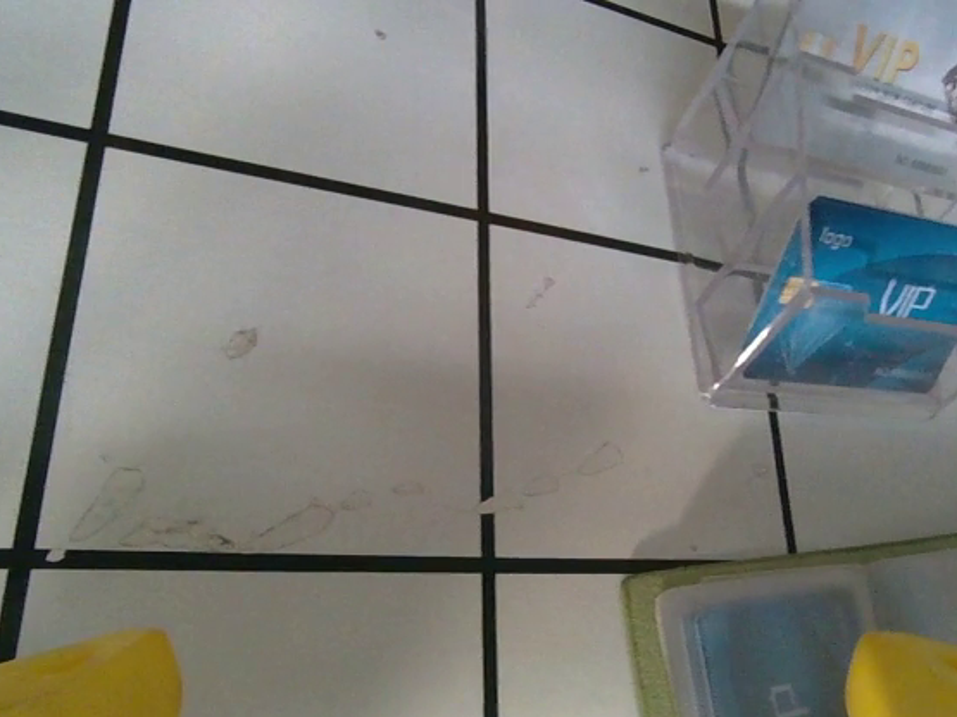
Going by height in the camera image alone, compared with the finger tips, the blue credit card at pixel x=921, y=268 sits higher.
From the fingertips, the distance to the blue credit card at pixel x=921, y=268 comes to 7.5in.
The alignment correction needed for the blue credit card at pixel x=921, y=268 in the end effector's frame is 5.0in right and 0.8in up.
